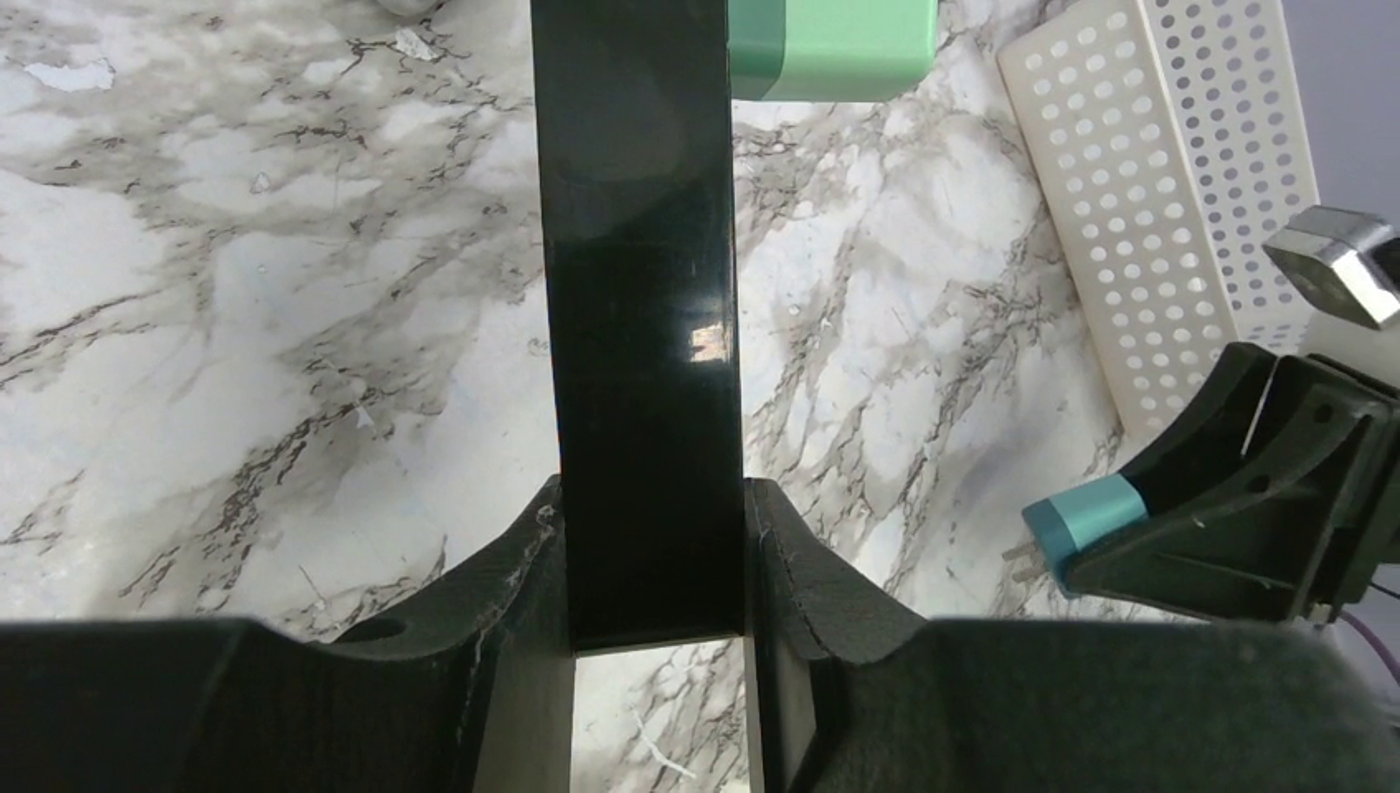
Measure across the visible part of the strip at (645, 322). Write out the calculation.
True size ≈ 3.1 cm
Edge pixels: (551, 327), (737, 318)
Size in the image = sqrt((737 - 551)^2 + (327 - 318)^2) = 186 px
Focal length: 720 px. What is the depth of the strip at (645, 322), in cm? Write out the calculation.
Distance = focal length * true size / size in the image = 720 * 3.1 / 186 = 12.0 cm
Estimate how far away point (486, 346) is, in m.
0.233
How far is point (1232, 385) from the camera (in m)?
0.304
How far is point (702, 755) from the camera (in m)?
0.273
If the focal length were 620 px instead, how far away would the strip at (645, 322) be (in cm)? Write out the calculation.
Distance = focal length * true size / size in the image = 620 * 3.1 / 186 = 10.3 cm
